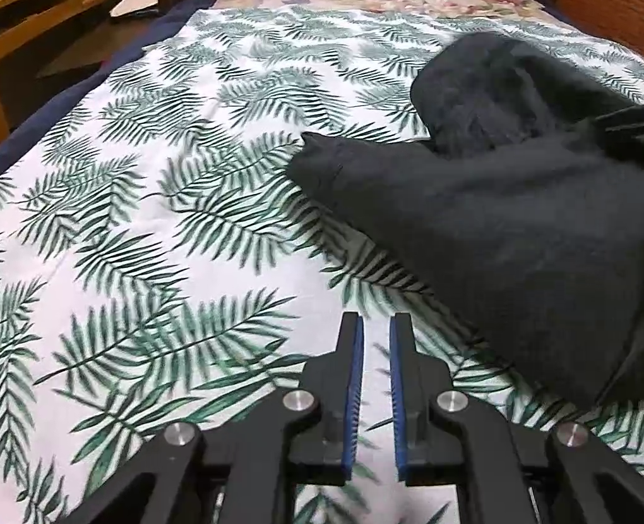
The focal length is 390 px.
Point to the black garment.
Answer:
[541,209]

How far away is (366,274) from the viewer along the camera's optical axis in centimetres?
26.4

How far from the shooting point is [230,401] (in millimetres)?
186

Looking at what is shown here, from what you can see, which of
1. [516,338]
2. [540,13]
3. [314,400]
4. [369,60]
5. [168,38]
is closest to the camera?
[314,400]

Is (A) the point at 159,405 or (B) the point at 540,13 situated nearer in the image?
(A) the point at 159,405

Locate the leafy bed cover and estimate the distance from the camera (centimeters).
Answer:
(131, 209), 31.9 centimeters

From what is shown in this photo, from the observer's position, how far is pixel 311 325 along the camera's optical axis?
228 mm

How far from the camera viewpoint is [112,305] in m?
0.237

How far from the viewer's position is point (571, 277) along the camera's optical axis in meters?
0.149

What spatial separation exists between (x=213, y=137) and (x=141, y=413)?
31.0cm

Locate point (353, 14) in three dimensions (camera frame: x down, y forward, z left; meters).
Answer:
(-0.641, 0.861, -0.064)

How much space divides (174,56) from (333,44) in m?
0.303

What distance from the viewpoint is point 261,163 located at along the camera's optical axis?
36.0 centimetres

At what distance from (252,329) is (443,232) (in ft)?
0.397

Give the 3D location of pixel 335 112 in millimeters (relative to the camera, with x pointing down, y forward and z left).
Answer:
(-180, 446, -13)

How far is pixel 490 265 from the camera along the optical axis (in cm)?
17.2

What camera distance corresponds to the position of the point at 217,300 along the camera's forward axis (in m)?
0.247

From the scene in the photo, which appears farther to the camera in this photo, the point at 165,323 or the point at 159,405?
the point at 165,323

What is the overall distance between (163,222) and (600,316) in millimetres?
314
